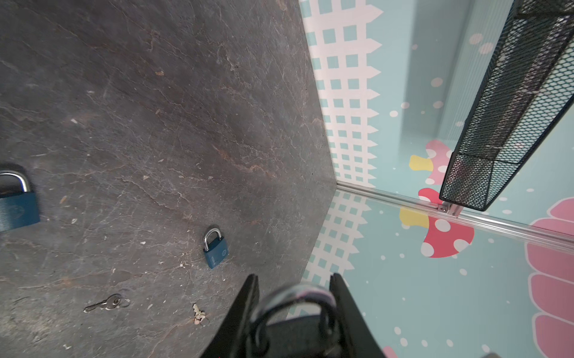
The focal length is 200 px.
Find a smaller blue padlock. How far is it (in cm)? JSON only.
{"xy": [216, 251], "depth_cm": 32.9}
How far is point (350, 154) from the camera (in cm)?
77.1
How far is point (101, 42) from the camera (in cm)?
18.1
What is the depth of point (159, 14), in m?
0.215
